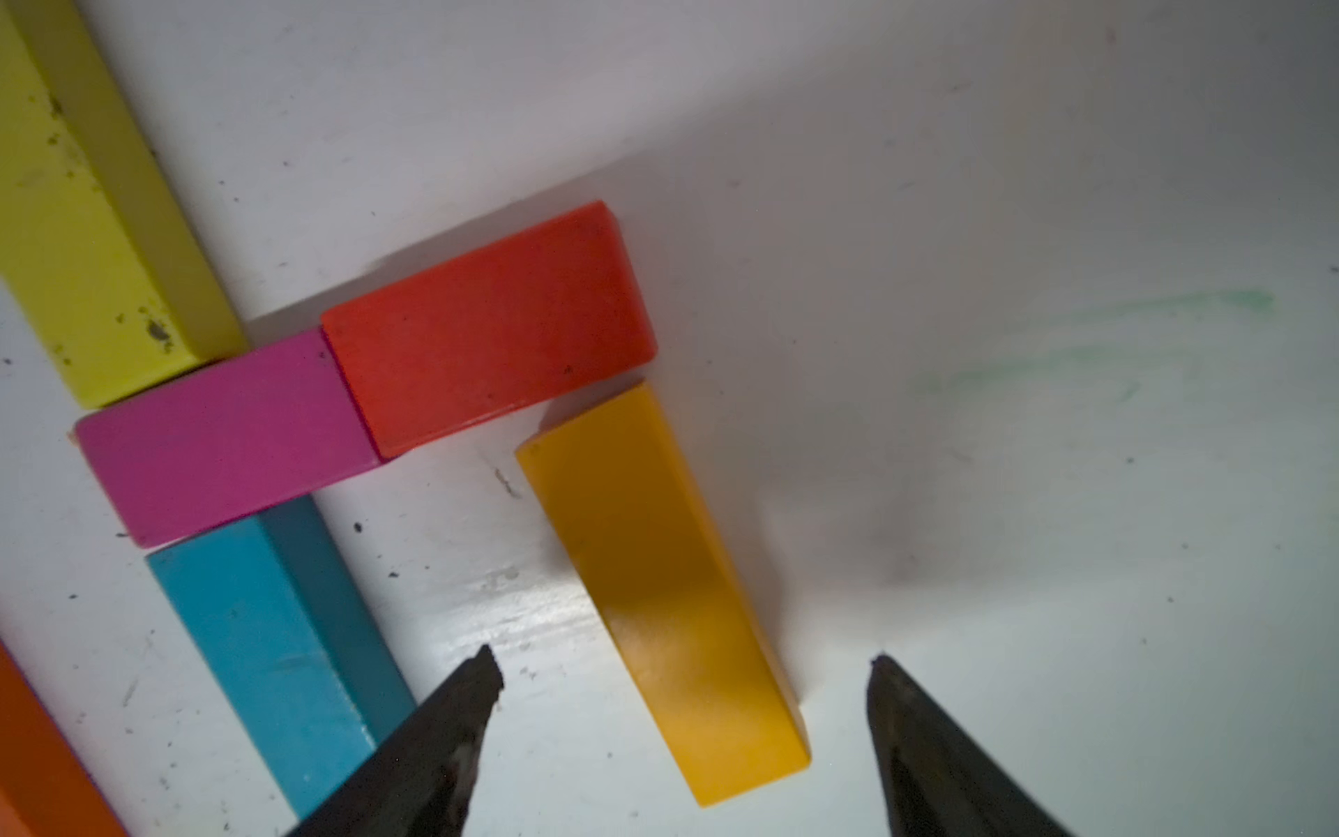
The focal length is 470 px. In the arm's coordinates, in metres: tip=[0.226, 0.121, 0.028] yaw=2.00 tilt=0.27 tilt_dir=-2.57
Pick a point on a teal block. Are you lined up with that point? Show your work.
Teal block: pixel (258, 585)
Where the gripper would land: (670, 665)
Gap right in the image ~ -0.089 m
Gap up in the image ~ 0.014 m
Image right, in the arm's axes = (cos(yaw), sin(yaw)) = (cos(2.00), sin(2.00)) = (-0.416, 0.909)
Image up, in the arm's axes = (-sin(yaw), cos(yaw)) = (-0.909, -0.416)
Move = gap right * image right + gap up * image up = -0.089 * (-0.416, 0.909) + 0.014 * (-0.909, -0.416) = (0.024, -0.087) m
Goal = tip + move = (0.226, 0.121) + (0.024, -0.087) = (0.250, 0.034) m
Distance to move = sqrt(0.024**2 + (-0.087)**2) = 0.090 m
Lined up (within 0.02 m)? 0.090 >= 0.02, so no
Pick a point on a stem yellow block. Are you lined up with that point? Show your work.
Stem yellow block: pixel (607, 469)
Where the gripper would land: (670, 665)
Gap right in the image ~ -0.012 m
Gap up in the image ~ 0.041 m
Image right, in the arm's axes = (cos(yaw), sin(yaw)) = (cos(2.00), sin(2.00)) = (-0.416, 0.909)
Image up, in the arm's axes = (-sin(yaw), cos(yaw)) = (-0.909, -0.416)
Move = gap right * image right + gap up * image up = -0.012 * (-0.416, 0.909) + 0.041 * (-0.909, -0.416) = (-0.032, -0.028) m
Goal = tip + move = (0.226, 0.121) + (-0.032, -0.028) = (0.194, 0.093) m
Distance to move = sqrt((-0.032)**2 + (-0.028)**2) = 0.043 m
Lined up (within 0.02 m)? 0.043 >= 0.02, so no
